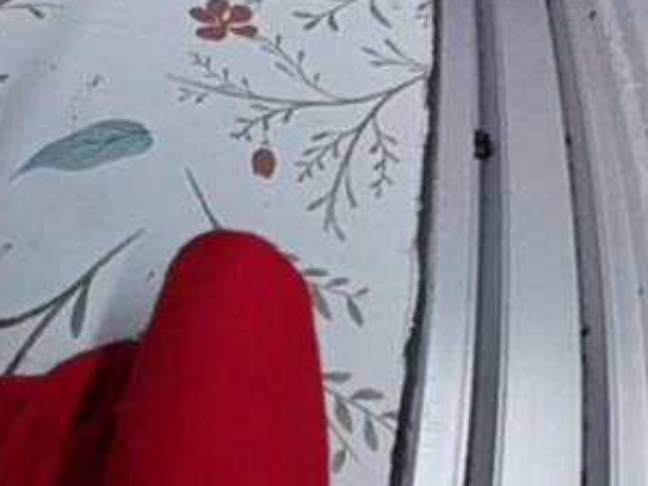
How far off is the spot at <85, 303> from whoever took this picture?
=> Around 12.9 centimeters
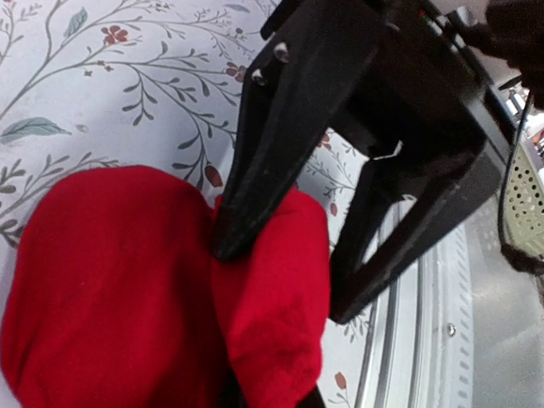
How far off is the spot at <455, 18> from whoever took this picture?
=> Around 9.2 centimeters
